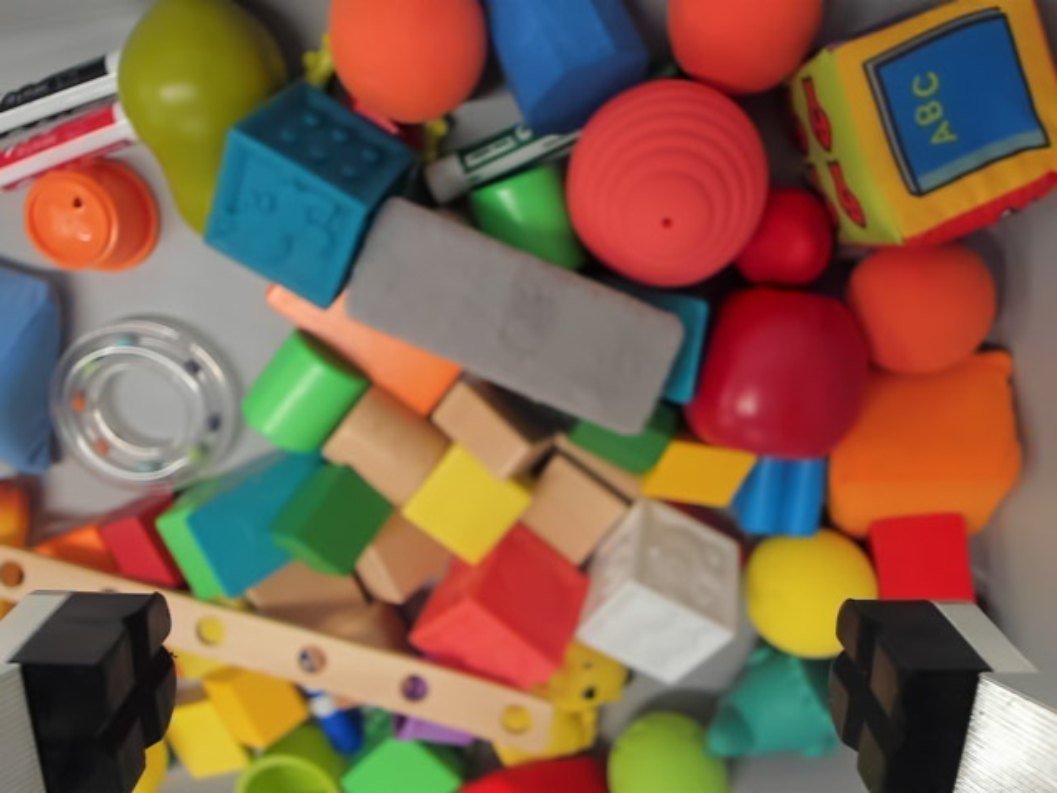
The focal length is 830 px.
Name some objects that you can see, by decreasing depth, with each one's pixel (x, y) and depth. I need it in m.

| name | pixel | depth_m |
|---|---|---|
| red wooden cube | [917, 557] | 0.400 |
| red wooden cube | [131, 536] | 0.399 |
| wooden strip with holes | [397, 683] | 0.396 |
| yellow ball | [796, 588] | 0.394 |
| ABC fabric cube | [461, 506] | 0.387 |
| red wooden cube | [512, 617] | 0.381 |
| white textured cube | [663, 598] | 0.372 |
| orange plastic cup | [103, 215] | 0.357 |
| red toy apple | [793, 243] | 0.348 |
| red toy apple | [785, 374] | 0.339 |
| gray eraser block | [573, 344] | 0.327 |
| green toy pear | [190, 70] | 0.313 |
| ABC fabric cube | [940, 123] | 0.312 |
| ABC fabric cube | [560, 60] | 0.309 |
| ABC fabric cube | [303, 177] | 0.303 |

